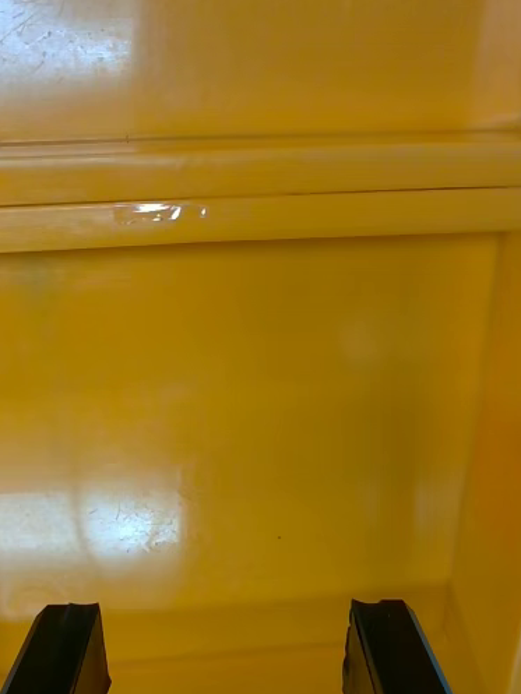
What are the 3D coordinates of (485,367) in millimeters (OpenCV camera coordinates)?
(118, 11, 294)

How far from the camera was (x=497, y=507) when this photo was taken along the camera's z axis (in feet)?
0.958

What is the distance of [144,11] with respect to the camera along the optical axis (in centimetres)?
22.0

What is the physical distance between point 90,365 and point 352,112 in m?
0.168

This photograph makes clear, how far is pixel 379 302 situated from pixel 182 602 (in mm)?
211

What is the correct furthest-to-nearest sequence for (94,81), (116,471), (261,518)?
(261,518) → (116,471) → (94,81)

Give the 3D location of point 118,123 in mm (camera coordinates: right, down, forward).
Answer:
(-61, -95, 233)

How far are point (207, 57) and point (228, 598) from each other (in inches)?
11.41

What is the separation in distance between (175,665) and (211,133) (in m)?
0.309

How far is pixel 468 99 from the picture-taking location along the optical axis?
0.817ft

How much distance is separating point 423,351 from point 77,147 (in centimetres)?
19.3

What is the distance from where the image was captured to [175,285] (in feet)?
0.850

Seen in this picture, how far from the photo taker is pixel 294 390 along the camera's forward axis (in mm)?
286

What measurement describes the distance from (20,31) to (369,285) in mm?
187

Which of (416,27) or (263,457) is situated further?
(263,457)

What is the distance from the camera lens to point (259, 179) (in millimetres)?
187

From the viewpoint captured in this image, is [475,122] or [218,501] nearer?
[475,122]

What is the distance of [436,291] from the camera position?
0.913 feet

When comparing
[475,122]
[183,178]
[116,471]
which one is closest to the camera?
[183,178]

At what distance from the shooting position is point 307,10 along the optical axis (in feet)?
0.750

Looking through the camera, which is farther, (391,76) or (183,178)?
(391,76)

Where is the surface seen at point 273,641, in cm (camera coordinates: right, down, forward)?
(0.8, 18.8, 34.3)

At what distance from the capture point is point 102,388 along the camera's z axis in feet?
0.891
